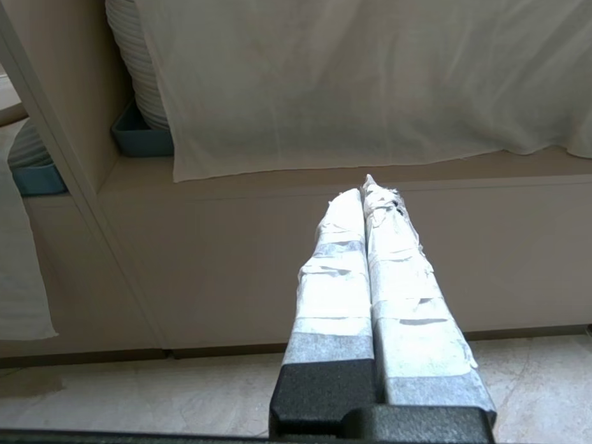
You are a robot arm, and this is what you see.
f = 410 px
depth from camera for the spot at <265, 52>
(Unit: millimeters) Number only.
508
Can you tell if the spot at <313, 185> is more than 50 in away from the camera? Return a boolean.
false
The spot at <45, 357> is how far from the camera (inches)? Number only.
32
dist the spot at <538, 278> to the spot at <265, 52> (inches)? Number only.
21
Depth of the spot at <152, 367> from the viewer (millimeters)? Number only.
797
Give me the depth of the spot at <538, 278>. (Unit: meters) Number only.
0.63
